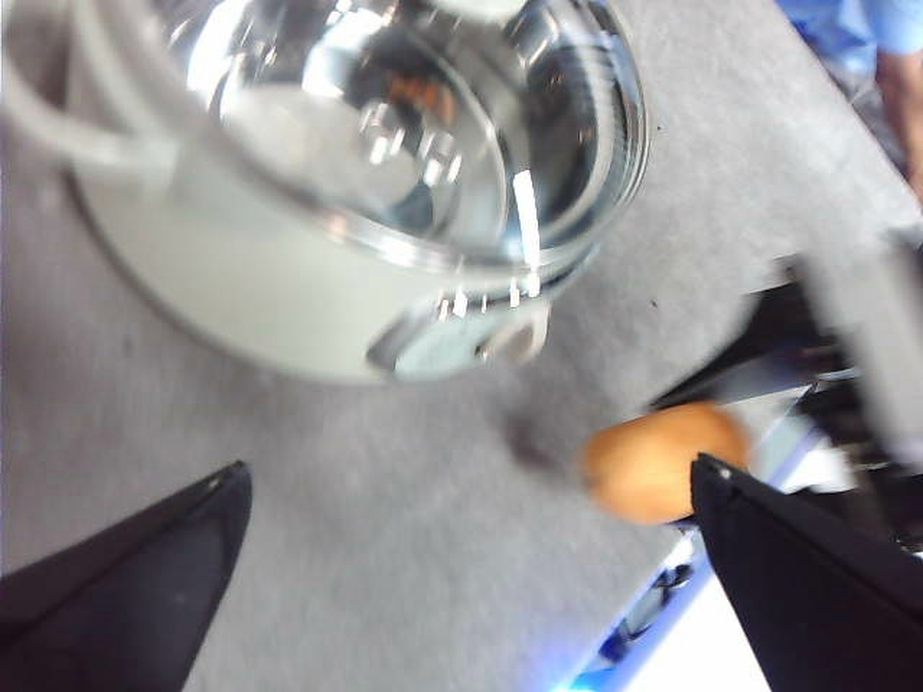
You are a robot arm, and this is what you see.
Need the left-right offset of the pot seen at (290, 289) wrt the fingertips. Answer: Just about 6.7 centimetres to the left.
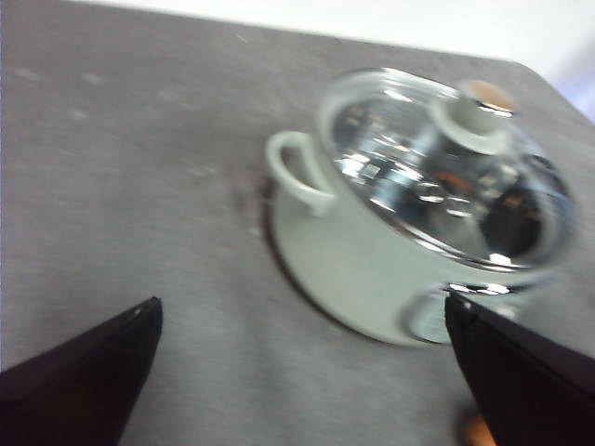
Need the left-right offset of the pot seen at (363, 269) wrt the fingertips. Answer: Just about 4.3 centimetres to the right.
